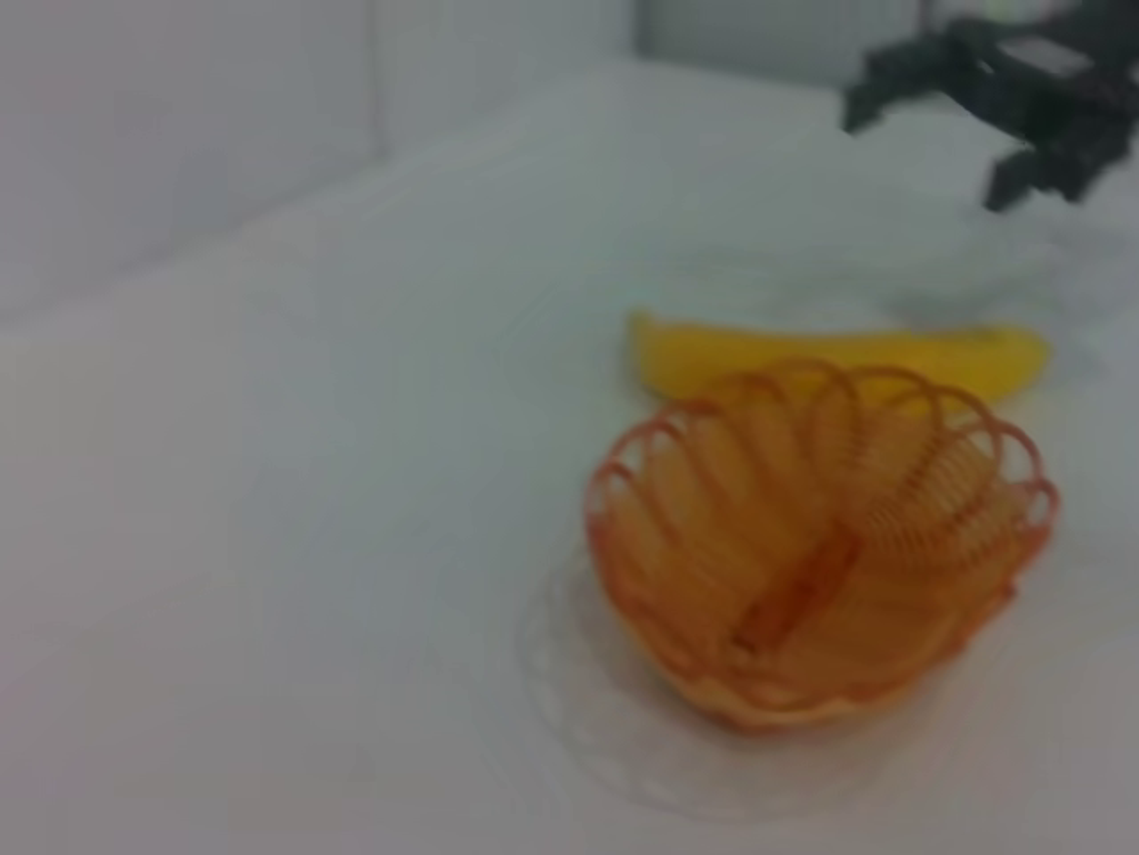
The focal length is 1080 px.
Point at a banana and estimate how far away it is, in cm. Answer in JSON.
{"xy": [990, 364], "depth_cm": 46.9}
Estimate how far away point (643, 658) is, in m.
0.34
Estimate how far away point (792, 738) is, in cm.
31.6
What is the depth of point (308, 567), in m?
0.38
